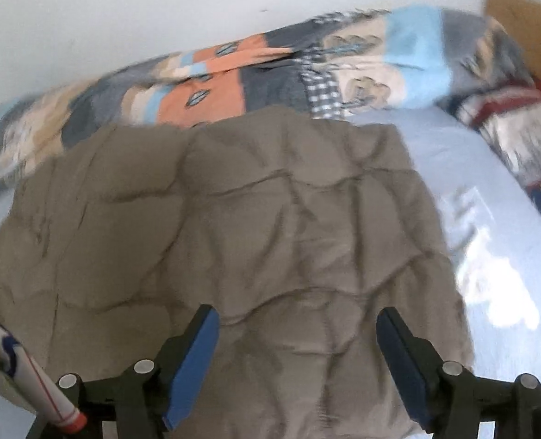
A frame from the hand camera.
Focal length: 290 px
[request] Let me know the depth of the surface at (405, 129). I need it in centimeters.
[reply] 49.2 centimeters.
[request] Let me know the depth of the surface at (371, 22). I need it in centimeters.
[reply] 48.3 centimeters.
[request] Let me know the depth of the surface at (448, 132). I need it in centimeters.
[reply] 48.3 centimeters.
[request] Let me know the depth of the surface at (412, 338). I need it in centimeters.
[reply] 8.0 centimeters.
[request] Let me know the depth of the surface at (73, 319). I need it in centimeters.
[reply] 15.5 centimeters.
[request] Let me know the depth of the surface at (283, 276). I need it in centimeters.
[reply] 18.4 centimeters.
